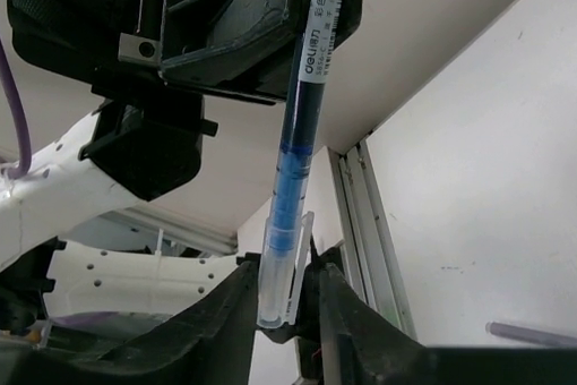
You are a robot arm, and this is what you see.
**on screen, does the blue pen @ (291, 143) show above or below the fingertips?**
Above.

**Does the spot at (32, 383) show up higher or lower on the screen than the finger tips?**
Lower.

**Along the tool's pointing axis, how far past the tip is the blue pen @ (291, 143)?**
About 0.5 inches.

